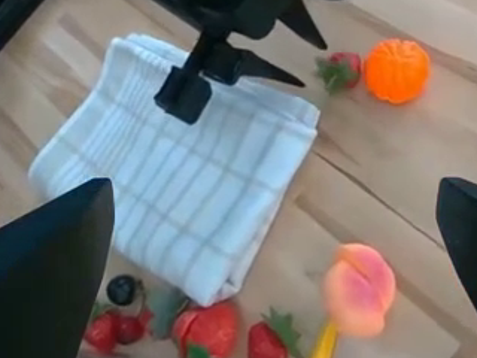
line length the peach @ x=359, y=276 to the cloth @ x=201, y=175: 15.3cm.
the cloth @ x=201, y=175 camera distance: 41.2cm.
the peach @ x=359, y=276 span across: 4.6cm.
